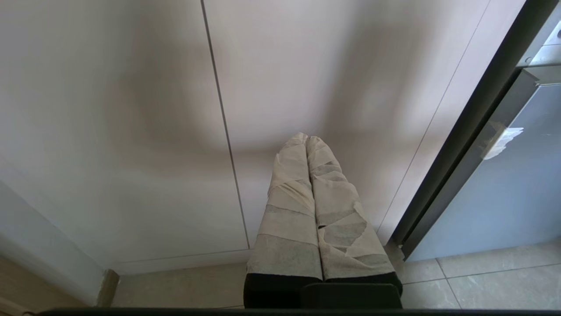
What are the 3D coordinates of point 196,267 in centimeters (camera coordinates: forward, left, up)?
(102.6, 30.5, -38.1)

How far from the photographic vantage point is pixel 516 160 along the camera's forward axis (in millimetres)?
647

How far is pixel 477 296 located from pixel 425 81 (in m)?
0.86

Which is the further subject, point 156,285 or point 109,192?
point 156,285

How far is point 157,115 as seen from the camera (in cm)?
51.8

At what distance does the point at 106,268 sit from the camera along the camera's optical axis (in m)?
0.92

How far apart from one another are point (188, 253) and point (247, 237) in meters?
0.21

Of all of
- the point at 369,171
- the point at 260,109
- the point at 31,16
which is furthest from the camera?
the point at 369,171

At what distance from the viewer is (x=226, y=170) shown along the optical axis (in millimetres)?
658

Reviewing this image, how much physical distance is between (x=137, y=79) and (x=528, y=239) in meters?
1.36

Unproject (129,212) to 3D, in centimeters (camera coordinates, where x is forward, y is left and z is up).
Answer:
(71.7, 38.3, -12.6)

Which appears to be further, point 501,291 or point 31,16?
point 501,291

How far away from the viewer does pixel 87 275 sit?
842 mm

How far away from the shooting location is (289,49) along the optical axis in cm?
46.2

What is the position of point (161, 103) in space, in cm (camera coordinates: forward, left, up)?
(50.0, 21.0, 10.3)

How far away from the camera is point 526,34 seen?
50.0 cm

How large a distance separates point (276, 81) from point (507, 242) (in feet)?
3.62

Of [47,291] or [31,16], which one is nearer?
[31,16]

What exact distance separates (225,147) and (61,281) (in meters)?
0.59

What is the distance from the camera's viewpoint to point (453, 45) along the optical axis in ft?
1.65

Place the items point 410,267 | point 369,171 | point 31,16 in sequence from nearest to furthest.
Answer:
point 31,16 → point 369,171 → point 410,267

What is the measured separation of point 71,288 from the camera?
2.572ft

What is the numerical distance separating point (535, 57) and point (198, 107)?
628mm
